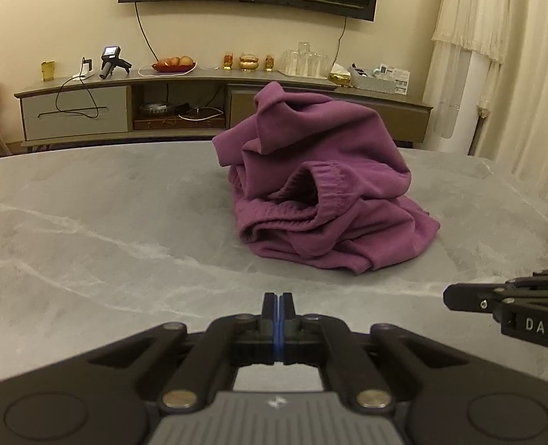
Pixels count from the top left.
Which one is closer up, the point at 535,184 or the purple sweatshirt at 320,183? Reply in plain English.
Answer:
The purple sweatshirt at 320,183 is closest.
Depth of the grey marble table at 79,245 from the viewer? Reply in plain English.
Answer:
The grey marble table at 79,245 sits about 0.30 metres away.
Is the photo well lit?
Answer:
Yes, the room is evenly and fairly brightly lit.
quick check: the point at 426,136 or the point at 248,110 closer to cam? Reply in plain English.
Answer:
Looks like the point at 248,110.
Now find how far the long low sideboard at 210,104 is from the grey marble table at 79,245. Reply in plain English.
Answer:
~1.60 metres
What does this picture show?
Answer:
A crumpled purple garment lies on a grey marble-look table in front of black gripper parts, with a long low cabinet holding jars and a bowl of fruit behind it.
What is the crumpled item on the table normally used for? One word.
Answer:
Wearing
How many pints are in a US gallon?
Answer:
There are eight pints in a US gallon.
